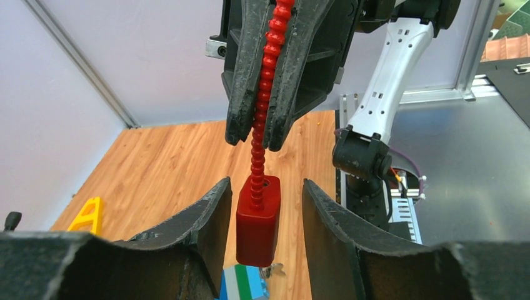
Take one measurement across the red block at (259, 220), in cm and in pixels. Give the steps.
Physical size ≈ 1.7 cm
Edges: (236, 218), (278, 222)
Size in pixels = √((278 - 236)² + (222 - 218)²) = 42 px
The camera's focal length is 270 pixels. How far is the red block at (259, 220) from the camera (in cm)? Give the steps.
Depth = focal length · physical size / size in pixels = 270 · 1.7 / 42 = 10.9 cm
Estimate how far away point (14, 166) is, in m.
0.630
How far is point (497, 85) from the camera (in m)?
0.635
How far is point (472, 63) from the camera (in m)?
0.614
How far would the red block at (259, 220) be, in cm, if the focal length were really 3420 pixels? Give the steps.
Depth = focal length · physical size / size in pixels = 3420 · 1.7 / 42 = 138.4 cm
